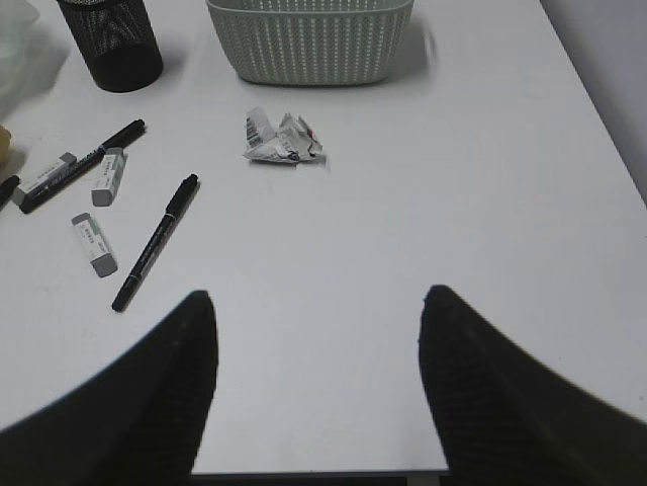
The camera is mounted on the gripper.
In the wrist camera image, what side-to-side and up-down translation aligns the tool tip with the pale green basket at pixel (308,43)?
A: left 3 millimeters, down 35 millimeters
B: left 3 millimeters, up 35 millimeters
B: left 3 millimeters, up 35 millimeters
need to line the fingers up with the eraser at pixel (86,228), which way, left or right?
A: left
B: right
A: left
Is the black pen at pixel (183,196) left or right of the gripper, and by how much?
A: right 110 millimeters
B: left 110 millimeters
B: left 110 millimeters
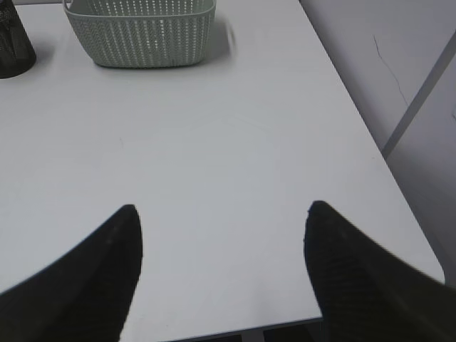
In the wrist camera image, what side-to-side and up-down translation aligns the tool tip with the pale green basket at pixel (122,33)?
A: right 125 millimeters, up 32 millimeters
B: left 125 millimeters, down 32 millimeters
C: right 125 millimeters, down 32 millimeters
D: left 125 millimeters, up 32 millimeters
D: left 125 millimeters, up 32 millimeters
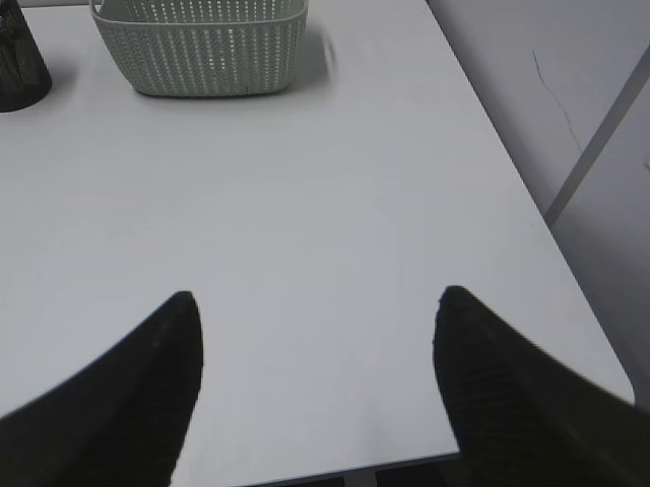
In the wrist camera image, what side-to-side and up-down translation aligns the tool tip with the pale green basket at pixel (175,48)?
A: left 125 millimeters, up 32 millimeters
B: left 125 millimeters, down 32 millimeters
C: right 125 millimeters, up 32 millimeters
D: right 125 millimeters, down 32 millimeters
A: left 125 millimeters, up 32 millimeters
